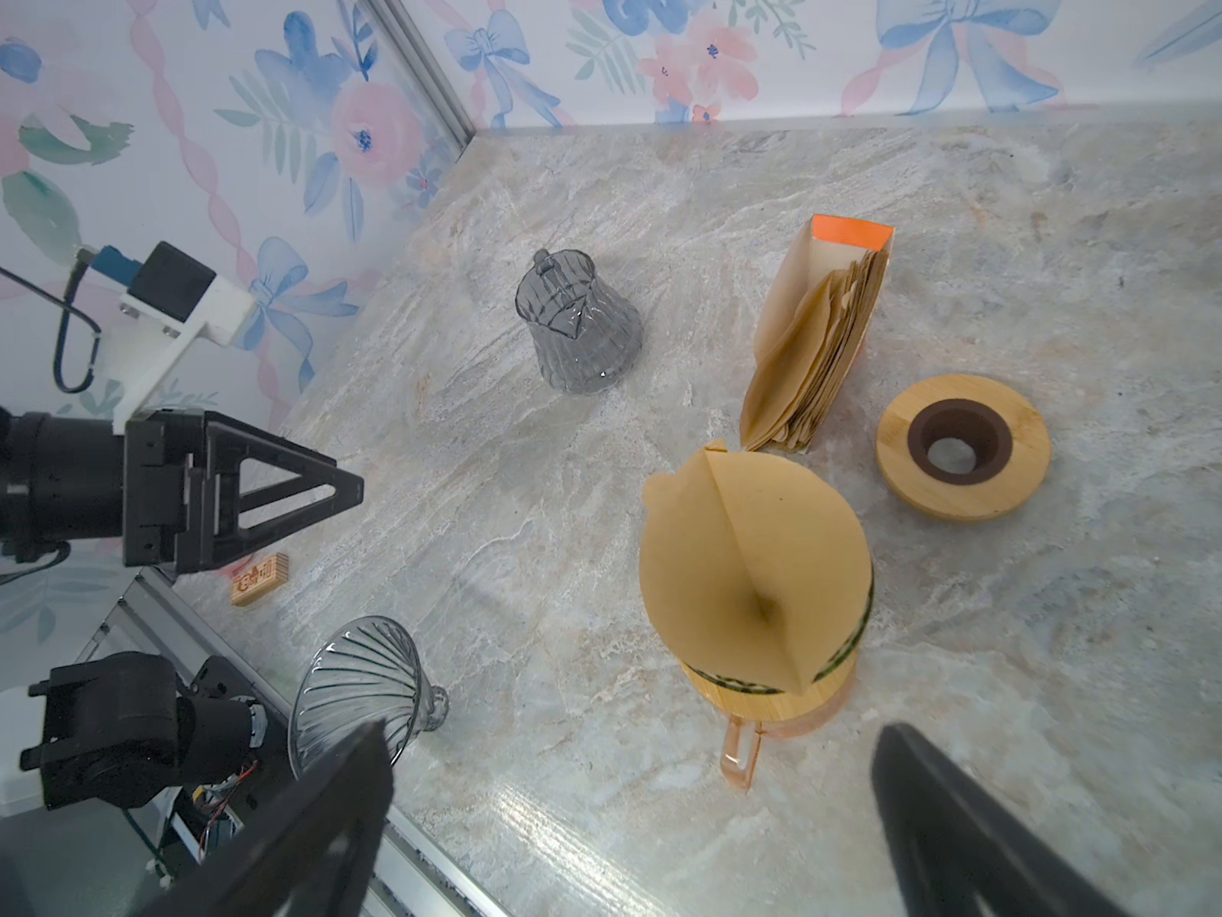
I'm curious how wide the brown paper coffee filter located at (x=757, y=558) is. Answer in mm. About 95 millimeters
